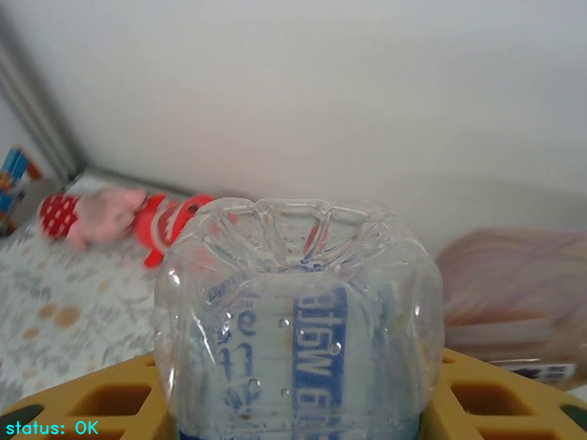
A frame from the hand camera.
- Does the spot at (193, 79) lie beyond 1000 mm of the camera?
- Nope
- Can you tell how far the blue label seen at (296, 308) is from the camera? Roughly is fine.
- 64 mm
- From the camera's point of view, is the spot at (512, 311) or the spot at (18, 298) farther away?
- The spot at (18, 298)
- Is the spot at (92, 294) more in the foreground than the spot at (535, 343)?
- Nope
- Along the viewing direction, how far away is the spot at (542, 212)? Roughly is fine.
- 524 mm
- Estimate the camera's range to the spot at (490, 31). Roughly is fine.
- 397 mm
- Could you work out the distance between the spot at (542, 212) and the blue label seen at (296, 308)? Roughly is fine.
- 566 mm
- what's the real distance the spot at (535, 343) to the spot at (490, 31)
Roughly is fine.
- 302 mm
